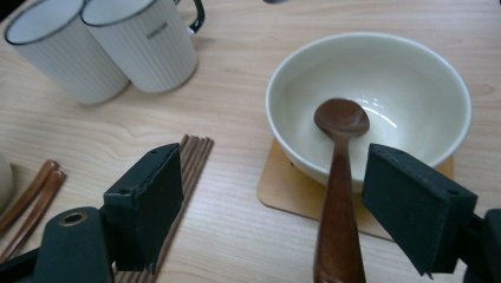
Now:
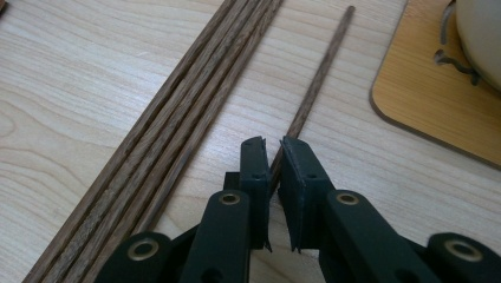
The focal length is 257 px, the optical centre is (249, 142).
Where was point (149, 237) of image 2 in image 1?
on the gripper
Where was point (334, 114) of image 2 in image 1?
[238, 208]
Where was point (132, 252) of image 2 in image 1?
on the gripper
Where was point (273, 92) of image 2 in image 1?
[204, 201]
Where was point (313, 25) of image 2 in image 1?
[225, 155]
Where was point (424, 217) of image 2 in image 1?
[290, 262]
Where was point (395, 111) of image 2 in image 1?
[269, 200]
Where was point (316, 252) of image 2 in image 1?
out of view
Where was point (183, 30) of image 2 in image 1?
hidden
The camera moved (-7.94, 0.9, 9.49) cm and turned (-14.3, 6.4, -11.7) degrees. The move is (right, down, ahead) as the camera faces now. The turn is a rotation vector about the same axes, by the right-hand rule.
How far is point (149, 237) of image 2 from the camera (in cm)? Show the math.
In image 1: it moves with the camera, so can't triangulate
Estimated depth ≈ 6.0 cm
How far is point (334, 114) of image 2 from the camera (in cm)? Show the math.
In image 1: (238, 208)
Lens distortion: small
Without the rotation = (238, 208) rotated by (14.3, -6.4, 11.7) degrees = (203, 137)
Disparity in x = 203 − 334 = -131 px
Pixels from centre = 203 − 249 = -46 px
Depth = (focal length × move right − pixels from centre × move ahead) ÷ disparity = (257 × (-7.94) − (-46) × 9.49) ÷ (-131) = (-2040.58 − (-436.54)) ÷ (-131) = -1604.04 ÷ (-131) = 12.2 cm
